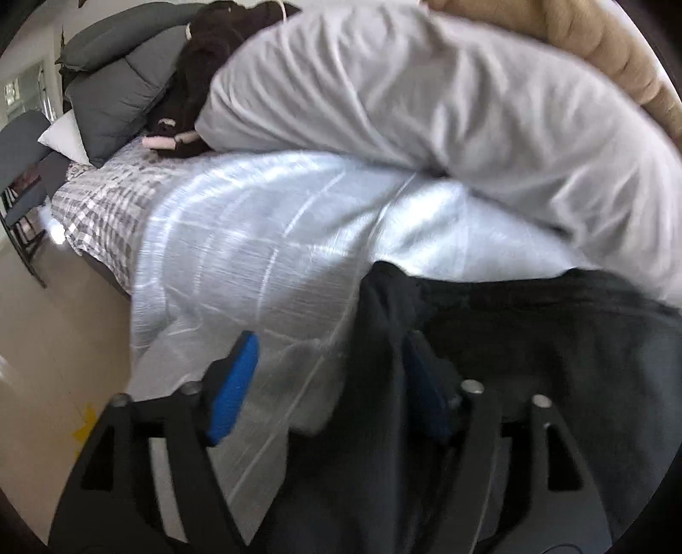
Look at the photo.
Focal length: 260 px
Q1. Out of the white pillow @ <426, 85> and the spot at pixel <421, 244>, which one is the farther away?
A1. The white pillow @ <426, 85>

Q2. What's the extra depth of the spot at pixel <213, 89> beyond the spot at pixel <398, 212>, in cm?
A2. 9.5 centimeters

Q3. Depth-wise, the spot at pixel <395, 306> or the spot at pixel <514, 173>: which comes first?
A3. The spot at pixel <395, 306>

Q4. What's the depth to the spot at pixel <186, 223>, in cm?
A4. 20.6 centimeters

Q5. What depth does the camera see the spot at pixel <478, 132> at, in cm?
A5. 18.4 centimeters

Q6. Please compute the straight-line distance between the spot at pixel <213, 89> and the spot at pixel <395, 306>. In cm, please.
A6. 35.8 centimeters

